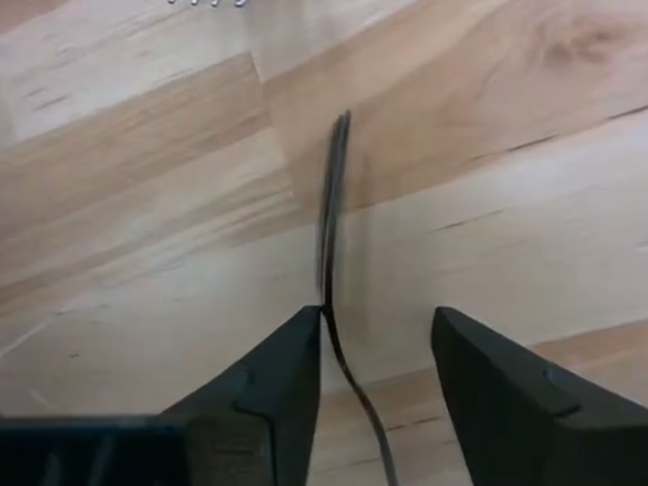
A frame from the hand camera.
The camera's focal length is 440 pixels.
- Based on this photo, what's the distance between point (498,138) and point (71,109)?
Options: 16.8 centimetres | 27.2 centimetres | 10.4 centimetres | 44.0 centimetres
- 10.4 centimetres
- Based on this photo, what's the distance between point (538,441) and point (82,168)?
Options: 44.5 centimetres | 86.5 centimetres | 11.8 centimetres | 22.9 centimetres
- 11.8 centimetres
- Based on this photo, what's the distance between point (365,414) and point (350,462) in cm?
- 1.5 centimetres
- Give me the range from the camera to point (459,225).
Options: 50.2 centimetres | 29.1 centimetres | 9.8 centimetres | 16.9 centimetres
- 9.8 centimetres
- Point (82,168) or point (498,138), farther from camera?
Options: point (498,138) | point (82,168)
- point (82,168)
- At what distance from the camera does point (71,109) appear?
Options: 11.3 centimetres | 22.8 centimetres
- 11.3 centimetres
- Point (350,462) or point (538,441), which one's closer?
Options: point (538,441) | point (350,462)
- point (538,441)
